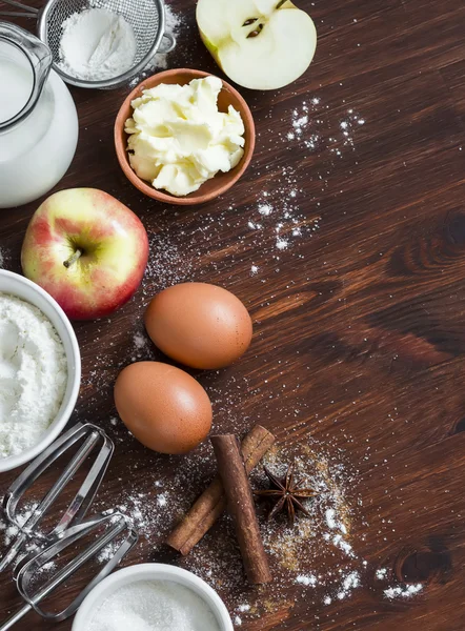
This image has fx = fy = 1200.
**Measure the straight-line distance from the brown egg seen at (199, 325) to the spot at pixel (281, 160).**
about 11.7cm

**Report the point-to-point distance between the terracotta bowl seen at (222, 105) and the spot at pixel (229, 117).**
about 1.7cm

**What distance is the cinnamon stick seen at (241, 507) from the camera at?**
about 63.4cm

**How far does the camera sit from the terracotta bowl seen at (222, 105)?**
about 66.5cm

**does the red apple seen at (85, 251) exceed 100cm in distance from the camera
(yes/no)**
no

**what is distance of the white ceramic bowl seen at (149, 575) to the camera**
about 61.5cm

